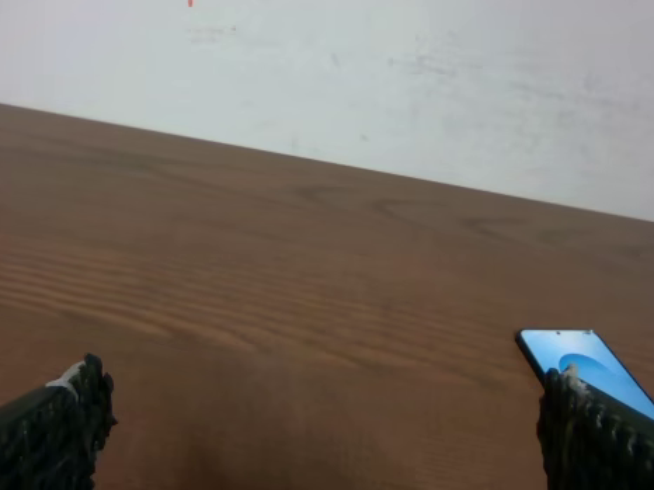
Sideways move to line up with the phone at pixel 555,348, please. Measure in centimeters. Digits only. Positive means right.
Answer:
17.8
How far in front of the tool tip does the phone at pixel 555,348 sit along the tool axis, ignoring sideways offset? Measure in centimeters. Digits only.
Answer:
21.2
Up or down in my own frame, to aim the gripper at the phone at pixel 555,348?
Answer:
down
